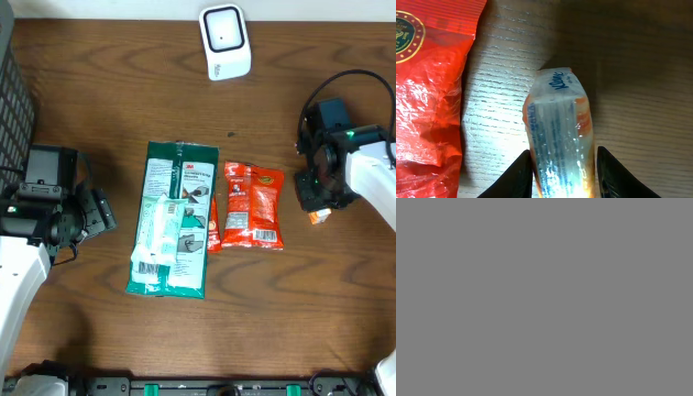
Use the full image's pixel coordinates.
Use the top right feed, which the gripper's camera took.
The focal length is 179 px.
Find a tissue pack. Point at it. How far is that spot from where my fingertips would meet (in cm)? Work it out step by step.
Where the fingertips would meet: at (560, 164), depth ≈ 9.5 cm
Tissue pack: at (559, 132), depth ≈ 7.6 cm
Ahead = object depth - fingertip depth = 7.6 - 9.5 = -1.9 cm
Right of the fingertips ≈ 0.0 cm
Down from the fingertips ≈ -2.0 cm
Total distance = sqrt(ahead^2 + right^2 + down^2) = sqrt((-1.9)^2 + 0.0^2 + (-2.0)^2) = 2.8 cm
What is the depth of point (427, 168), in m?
0.114
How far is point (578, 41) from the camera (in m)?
0.112
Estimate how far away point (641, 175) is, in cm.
15.5
